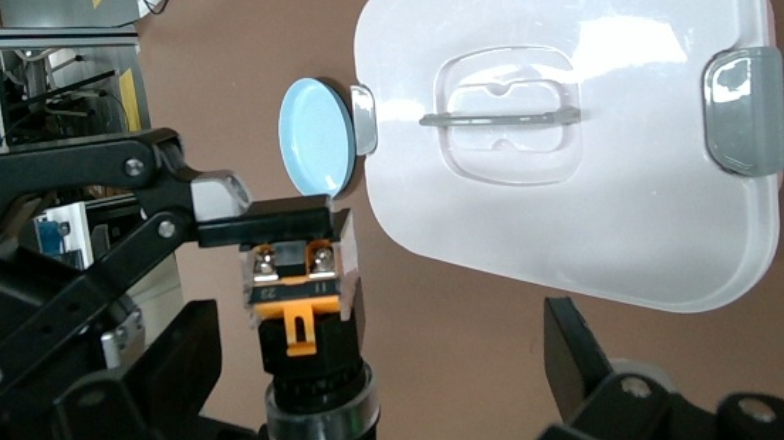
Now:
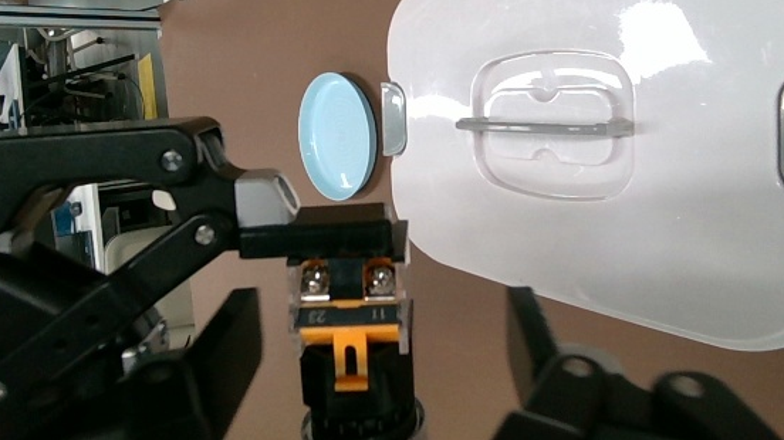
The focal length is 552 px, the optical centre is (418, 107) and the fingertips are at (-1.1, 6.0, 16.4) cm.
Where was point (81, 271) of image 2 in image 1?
[61, 269]
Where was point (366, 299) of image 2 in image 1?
[310, 276]
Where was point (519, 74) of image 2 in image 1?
[476, 71]
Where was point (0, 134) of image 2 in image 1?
out of view
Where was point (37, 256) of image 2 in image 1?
[22, 258]
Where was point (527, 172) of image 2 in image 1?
[489, 162]
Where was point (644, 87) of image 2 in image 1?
[586, 76]
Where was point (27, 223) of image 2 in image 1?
[11, 229]
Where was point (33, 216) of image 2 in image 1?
[16, 223]
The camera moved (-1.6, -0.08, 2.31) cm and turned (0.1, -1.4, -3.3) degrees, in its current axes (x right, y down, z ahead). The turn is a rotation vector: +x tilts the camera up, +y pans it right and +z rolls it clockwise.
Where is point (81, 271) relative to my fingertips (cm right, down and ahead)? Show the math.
Match in image 1: (61, 269)
Lens distortion: small
Without the rotation = (61, 269) rotated by (-0.1, 1.4, 3.3) degrees = (71, 247)
Shift in y = 247 - 271 = -24 px
Pixels from centre = 247 - 107 = 140 px
Depth = (focal length × move down - pixels from centre × move ahead) / shift = (552 × (-0.08) - 140 × 2.31) / (-24) = (-44.16 - 323.4) / (-24) = -367.56 / (-24) = 15.3 cm
Right of the camera ≈ -9.5 cm
Down from the camera ≈ 4.6 cm
Offset = (right, down, depth) - fingertips = (-9.5, 4.6, 15.3) - (-1.1, 6.0, 16.4) = (-8.4, -1.4, -1.1) cm
If I closed now, would that point be between the fingertips? no
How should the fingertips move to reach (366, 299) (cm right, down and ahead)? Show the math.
Match in image 1: (310, 276)
Lens distortion: small
Without the rotation = (310, 276) rotated by (-0.1, 1.4, 3.3) degrees = (314, 270)
Shift in x = 314 - 366 = -52 px
Pixels from centre = 314 - 418 = -104 px
Depth = (focal length × move right - pixels from centre × move ahead) / shift = (552 × (-1.6) - (-104) × 2.31) / (-52) = (-883.2 - (-240.24)) / (-52) = -642.96 / (-52) = 12.4 cm
Right of the camera = (x - centre x) × depth / focal length = (366 - 418) × 12.4 / 552 = -1.2 cm
Down from the camera = (y - centre y) × depth / focal length = (299 - 107) × 12.4 / 552 = 4.3 cm
Offset = (right, down, depth) - fingertips = (-1.2, 4.3, 12.4) - (-1.1, 6.0, 16.4) = (-0.1, -1.7, -4.0) cm
If I closed now, would that point be between the fingertips? no
